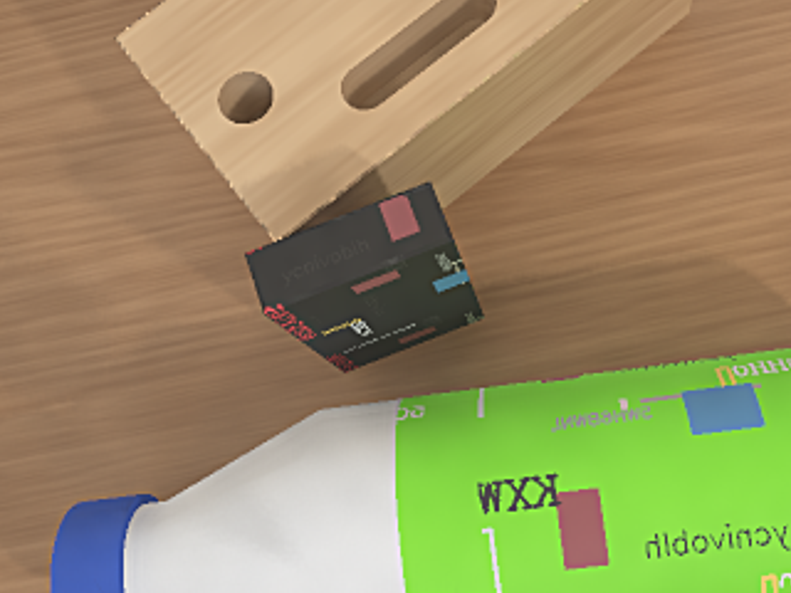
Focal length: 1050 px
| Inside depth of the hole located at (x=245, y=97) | 0.7 inches |
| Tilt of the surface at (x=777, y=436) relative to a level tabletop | 20° |
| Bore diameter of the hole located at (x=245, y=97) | 0.4 inches |
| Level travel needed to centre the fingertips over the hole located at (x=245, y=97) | 4.5 inches |
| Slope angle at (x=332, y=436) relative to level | 47° |
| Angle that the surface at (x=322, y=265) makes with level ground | 0° |
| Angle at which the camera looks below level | 74° |
